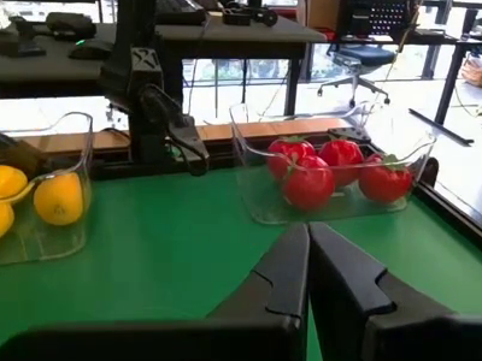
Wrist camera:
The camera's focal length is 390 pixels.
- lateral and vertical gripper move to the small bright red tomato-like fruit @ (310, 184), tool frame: 1.1 inches to the right / 5.2 inches down.
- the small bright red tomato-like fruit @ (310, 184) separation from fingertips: 15.0 inches.
